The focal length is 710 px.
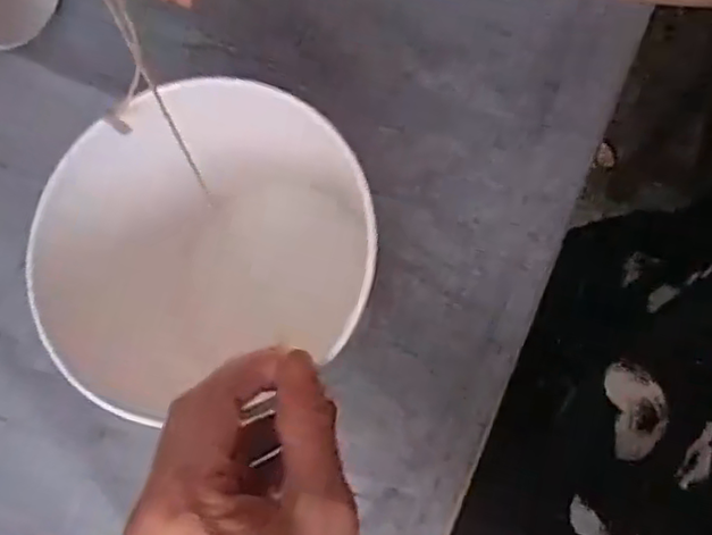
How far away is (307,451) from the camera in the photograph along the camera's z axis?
27.4 cm

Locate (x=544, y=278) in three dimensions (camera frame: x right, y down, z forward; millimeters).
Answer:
(123, 7, 464)

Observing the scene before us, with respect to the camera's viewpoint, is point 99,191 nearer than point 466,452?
Yes

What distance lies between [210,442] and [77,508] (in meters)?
0.223

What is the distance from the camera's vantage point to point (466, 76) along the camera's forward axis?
496 mm

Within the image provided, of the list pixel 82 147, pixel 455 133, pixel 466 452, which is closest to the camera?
pixel 82 147

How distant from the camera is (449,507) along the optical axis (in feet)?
1.431

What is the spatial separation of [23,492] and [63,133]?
0.234 meters

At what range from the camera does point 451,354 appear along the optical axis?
1.482 feet

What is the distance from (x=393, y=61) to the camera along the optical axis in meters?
0.503

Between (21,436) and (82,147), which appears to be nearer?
(82,147)

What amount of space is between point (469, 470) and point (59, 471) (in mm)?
251

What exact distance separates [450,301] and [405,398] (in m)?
0.068

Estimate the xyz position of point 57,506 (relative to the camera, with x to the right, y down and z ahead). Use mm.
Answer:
(-181, 144, 440)

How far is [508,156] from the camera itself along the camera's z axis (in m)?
0.481

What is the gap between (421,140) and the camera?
1.622 feet

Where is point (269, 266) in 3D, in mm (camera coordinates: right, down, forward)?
(-52, -1, 432)

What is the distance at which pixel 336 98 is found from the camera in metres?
0.500

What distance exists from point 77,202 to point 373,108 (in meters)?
0.219

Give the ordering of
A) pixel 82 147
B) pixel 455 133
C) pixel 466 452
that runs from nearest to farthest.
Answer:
pixel 82 147, pixel 466 452, pixel 455 133

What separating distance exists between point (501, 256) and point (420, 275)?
55mm

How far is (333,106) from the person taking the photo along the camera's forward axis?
1.635 ft
